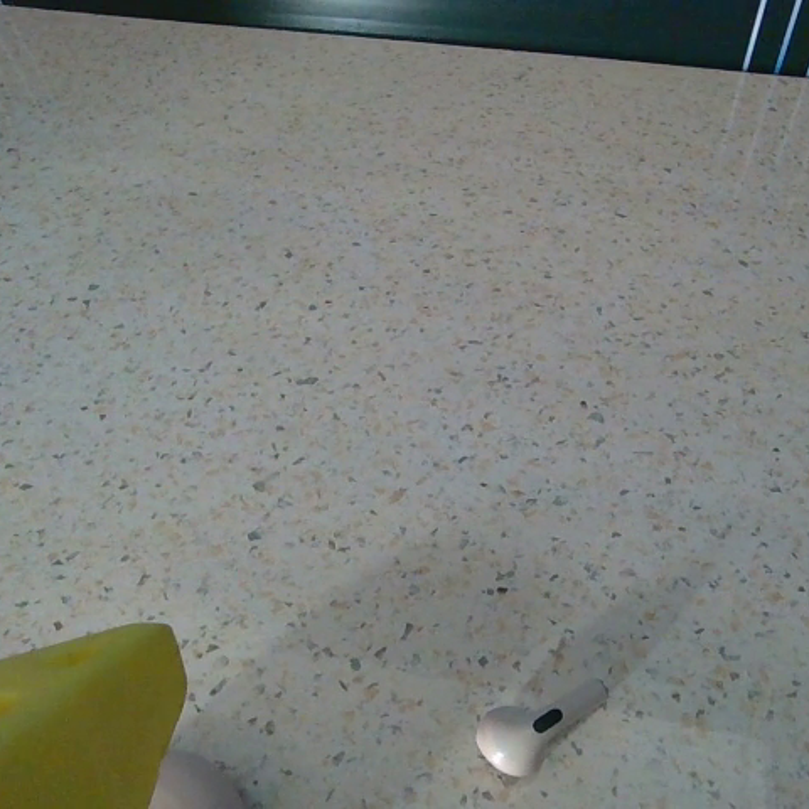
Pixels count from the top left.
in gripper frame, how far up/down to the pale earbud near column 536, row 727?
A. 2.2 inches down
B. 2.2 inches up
A
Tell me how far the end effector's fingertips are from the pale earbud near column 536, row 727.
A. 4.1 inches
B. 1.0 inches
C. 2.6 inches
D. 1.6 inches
C
